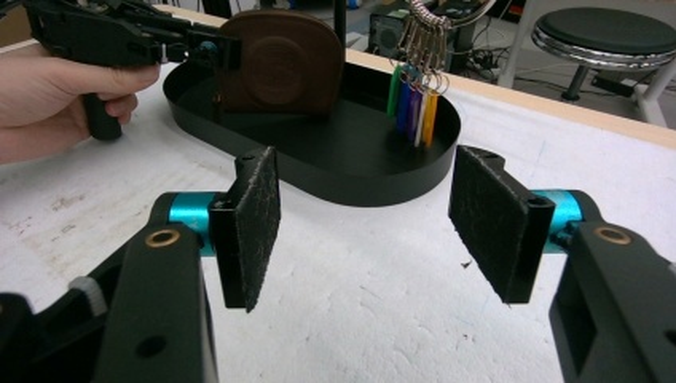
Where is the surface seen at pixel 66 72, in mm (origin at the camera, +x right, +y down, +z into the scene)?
(-186, -81, 236)

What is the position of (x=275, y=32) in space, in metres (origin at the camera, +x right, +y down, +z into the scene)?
(-0.052, -0.131, 0.286)

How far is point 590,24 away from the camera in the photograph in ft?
2.839

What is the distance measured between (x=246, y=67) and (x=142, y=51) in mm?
82

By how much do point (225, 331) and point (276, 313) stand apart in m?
0.028

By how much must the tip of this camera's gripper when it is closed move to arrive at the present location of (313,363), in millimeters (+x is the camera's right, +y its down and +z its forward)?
(-21, 80, 61)

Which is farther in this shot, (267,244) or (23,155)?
(23,155)

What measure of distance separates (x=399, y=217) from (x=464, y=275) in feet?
0.189

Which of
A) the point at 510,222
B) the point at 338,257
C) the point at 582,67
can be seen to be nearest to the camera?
the point at 510,222

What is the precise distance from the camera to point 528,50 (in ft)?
6.472

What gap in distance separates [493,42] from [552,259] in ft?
7.481

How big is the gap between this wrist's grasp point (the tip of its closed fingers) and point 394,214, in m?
0.138

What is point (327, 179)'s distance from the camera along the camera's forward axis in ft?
0.792

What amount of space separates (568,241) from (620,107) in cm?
198.8

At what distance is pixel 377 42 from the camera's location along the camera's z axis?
153.2 centimetres

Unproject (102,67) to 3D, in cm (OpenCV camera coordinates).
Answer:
(-16.8, -8.8, 24.6)

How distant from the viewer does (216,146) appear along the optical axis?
0.303m

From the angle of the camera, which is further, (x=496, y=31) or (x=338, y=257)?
(x=496, y=31)

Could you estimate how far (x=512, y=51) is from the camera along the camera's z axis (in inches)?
62.17

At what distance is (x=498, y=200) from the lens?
8.8 cm

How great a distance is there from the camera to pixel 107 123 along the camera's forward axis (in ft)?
0.958

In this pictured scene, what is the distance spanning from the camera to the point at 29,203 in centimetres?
25.9

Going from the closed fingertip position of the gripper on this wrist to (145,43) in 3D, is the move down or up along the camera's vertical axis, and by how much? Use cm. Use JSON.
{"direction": "up", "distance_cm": 10.5}

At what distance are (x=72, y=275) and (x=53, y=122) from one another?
137 millimetres

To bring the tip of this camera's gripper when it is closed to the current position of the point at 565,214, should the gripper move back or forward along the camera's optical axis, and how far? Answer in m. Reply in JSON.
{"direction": "back", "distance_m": 0.030}

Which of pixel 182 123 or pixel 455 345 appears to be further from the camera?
pixel 182 123

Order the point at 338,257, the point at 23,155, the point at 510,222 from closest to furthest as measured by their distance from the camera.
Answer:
the point at 510,222, the point at 338,257, the point at 23,155
